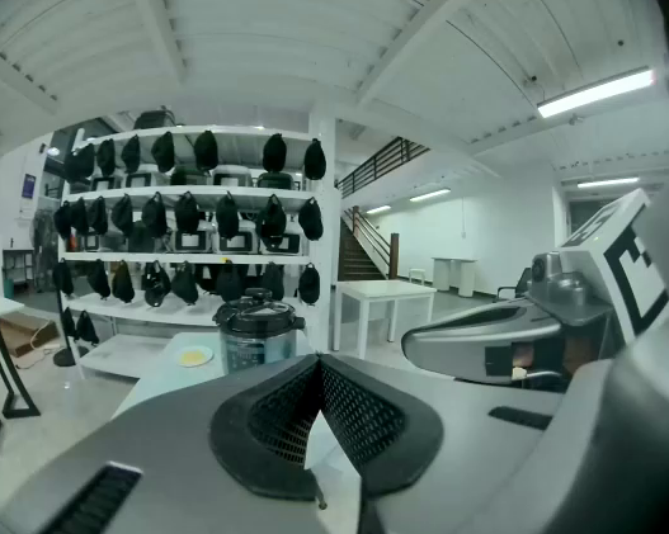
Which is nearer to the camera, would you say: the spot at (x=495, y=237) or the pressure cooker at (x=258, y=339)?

pressure cooker at (x=258, y=339)

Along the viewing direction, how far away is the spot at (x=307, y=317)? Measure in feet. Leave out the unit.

4.3

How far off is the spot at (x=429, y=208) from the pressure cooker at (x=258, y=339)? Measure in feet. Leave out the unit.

16.7

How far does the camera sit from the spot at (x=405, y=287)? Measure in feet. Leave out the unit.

6.1

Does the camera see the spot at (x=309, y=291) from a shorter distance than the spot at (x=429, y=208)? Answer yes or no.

Yes.

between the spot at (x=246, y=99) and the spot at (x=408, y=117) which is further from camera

spot at (x=408, y=117)

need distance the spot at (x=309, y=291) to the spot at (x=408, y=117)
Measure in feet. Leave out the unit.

8.2

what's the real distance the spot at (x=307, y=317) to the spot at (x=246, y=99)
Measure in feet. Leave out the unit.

7.4

